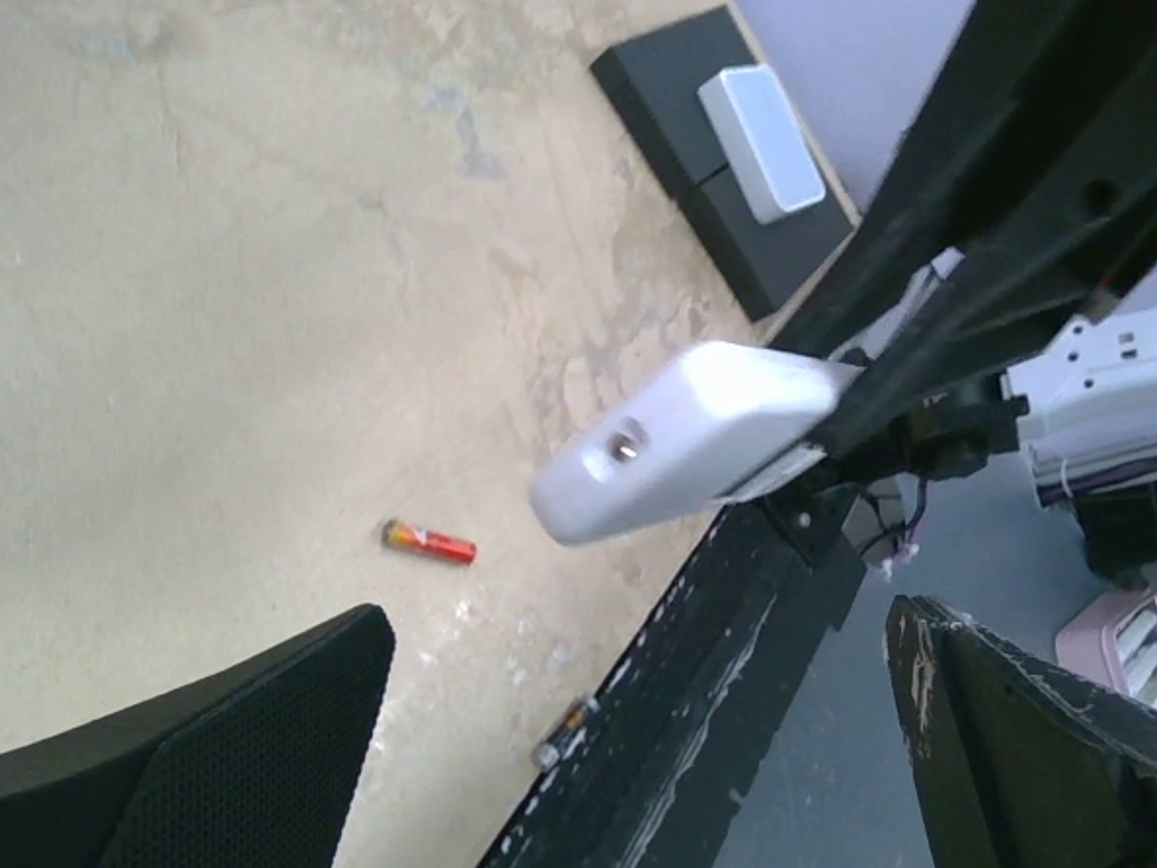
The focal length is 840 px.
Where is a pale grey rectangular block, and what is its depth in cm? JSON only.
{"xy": [763, 141], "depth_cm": 58.4}
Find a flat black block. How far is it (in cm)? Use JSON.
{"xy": [664, 86], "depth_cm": 55.6}
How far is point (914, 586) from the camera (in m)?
0.66
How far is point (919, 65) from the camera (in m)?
0.70
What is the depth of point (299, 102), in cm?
39.3
